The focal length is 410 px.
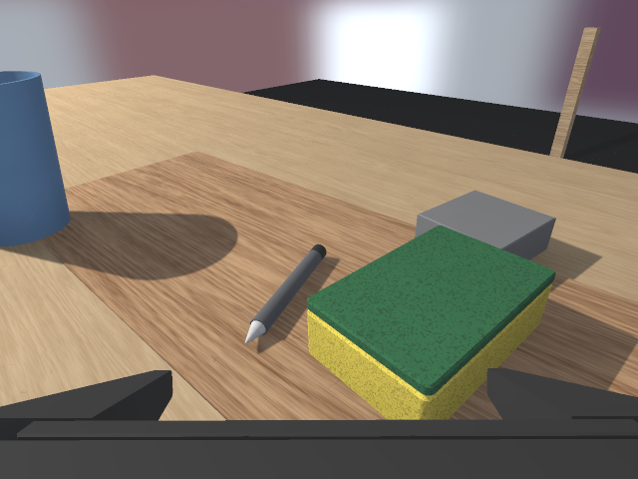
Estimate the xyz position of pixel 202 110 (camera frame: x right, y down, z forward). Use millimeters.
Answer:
(-200, -222, 701)

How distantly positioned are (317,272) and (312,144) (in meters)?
0.290

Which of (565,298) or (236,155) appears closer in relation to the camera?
(565,298)

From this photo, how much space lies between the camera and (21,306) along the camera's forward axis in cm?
24.5

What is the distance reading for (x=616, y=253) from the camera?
283 mm

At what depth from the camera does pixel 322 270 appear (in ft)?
0.883

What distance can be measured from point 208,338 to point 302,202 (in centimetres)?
17.6

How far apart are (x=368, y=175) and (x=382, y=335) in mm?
279

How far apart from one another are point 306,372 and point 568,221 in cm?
25.7

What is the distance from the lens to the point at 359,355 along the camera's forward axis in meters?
0.169

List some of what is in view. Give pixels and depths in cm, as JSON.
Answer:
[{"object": "sponge", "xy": [427, 322], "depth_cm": 17.2}, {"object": "box", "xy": [491, 223], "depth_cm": 26.9}, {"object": "pen", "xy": [285, 293], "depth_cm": 23.3}]

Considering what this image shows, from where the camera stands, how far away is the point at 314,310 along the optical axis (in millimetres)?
185

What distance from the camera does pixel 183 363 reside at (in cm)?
20.1

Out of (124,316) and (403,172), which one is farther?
(403,172)

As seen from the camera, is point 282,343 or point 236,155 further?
point 236,155

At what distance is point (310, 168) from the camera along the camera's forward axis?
44.3 cm

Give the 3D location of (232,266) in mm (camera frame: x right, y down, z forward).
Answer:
(-58, 19, 275)

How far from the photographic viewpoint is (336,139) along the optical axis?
53.6 cm
